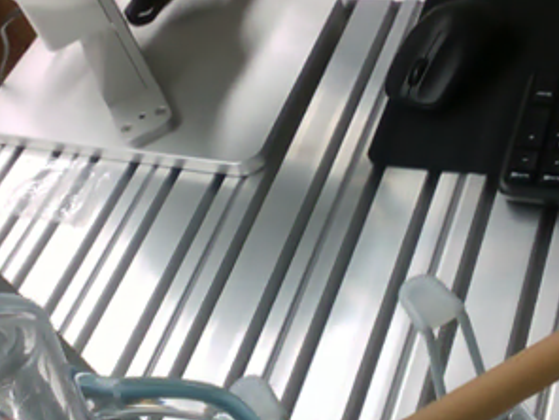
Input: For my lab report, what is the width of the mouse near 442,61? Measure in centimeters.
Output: 6.0 centimeters.
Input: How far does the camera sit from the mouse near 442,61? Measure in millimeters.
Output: 601 millimeters.
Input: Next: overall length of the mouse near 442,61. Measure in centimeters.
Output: 9.8 centimeters.
